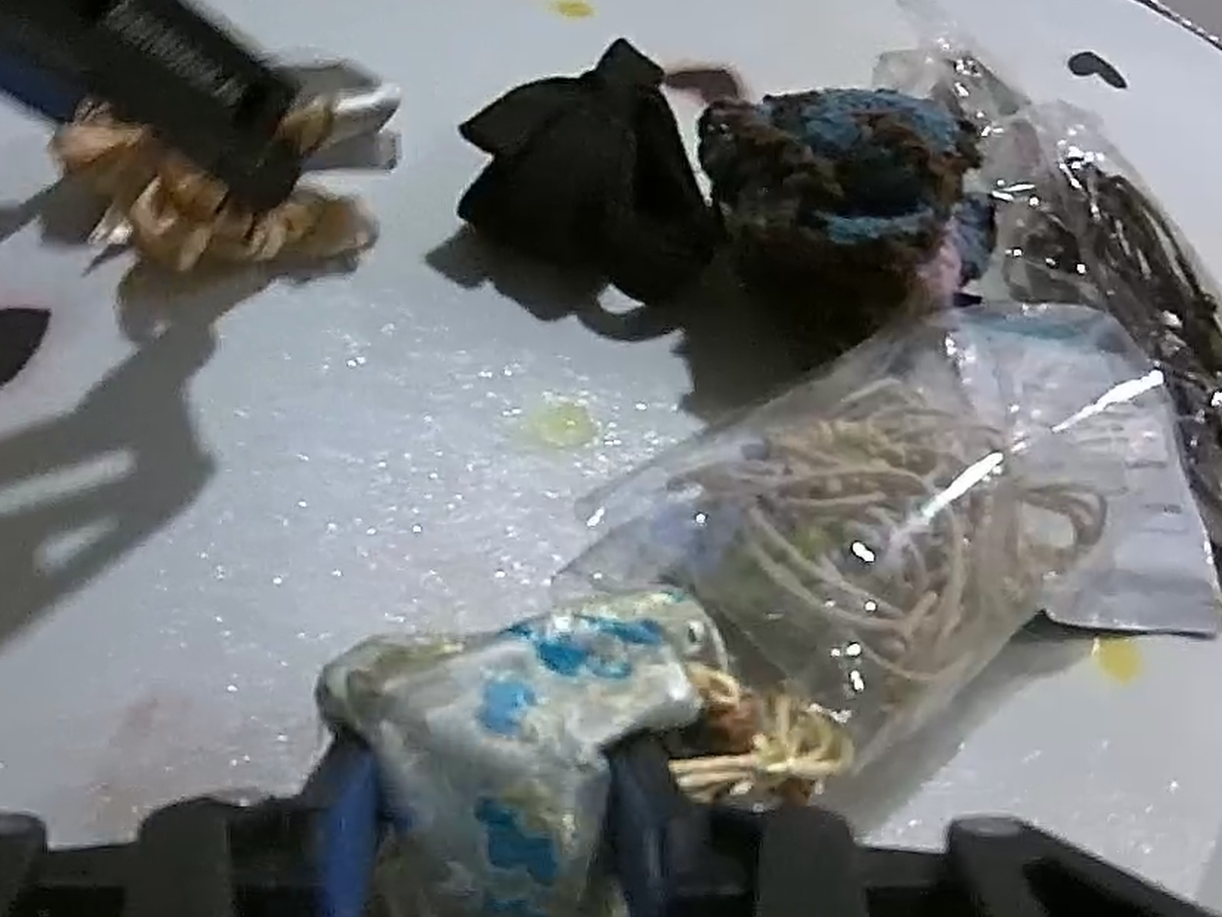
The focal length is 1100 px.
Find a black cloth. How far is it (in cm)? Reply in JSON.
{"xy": [591, 182], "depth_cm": 27.3}
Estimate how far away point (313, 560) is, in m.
0.235
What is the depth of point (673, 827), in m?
0.099
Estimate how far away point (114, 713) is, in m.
0.211
